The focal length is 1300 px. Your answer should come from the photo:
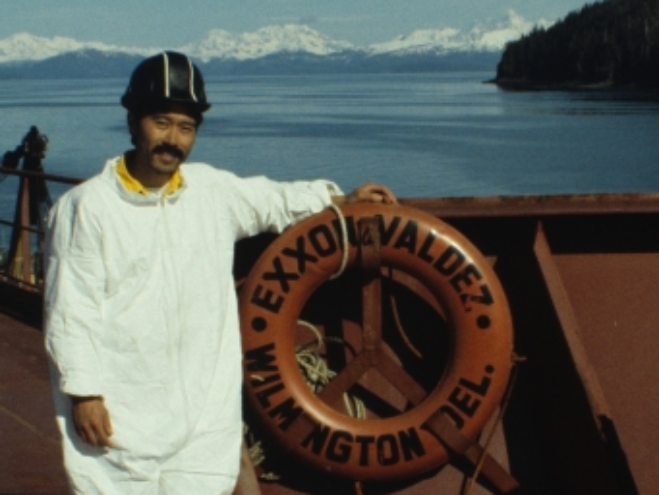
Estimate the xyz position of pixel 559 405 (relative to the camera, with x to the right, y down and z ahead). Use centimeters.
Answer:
(63, 43, 353)

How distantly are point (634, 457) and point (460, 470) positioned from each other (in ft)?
1.67

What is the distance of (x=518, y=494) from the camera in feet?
11.7

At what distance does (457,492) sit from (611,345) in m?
0.60

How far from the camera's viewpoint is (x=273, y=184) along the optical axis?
3.22 metres

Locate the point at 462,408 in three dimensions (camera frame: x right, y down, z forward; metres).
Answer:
(0.35, 0.42, 3.35)

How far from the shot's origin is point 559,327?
3463 mm

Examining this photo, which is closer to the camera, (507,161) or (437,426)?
(437,426)

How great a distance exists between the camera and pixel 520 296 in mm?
3628

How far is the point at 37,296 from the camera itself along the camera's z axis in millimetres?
8886

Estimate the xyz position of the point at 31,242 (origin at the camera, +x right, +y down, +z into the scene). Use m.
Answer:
(-2.60, -0.04, 11.74)

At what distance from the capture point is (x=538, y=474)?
3626mm

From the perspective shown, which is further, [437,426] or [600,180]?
[600,180]

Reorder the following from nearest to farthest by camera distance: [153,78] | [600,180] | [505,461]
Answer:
[153,78] → [505,461] → [600,180]

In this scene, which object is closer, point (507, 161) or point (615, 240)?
point (615, 240)

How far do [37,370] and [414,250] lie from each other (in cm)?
426

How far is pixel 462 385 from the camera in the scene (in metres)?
3.34

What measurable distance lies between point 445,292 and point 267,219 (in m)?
0.49

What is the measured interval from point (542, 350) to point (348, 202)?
0.71 m

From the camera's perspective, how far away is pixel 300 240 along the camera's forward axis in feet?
10.8

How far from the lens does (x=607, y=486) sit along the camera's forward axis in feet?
11.0

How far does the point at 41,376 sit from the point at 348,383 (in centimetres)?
386

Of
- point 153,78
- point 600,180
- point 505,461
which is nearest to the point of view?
point 153,78
